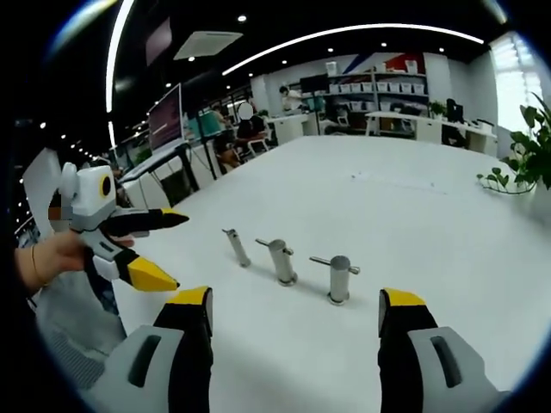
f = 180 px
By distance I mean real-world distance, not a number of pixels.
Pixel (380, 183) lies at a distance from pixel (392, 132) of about 171 inches.
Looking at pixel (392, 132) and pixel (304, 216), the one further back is pixel (392, 132).
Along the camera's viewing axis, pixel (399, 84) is 128 inches out.
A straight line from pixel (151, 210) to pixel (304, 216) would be 11 inches long.
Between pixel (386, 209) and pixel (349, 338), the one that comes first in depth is pixel (349, 338).
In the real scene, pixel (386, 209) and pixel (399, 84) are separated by 206 inches, point to point.
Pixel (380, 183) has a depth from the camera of 16 inches.
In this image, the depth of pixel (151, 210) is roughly 8 inches.
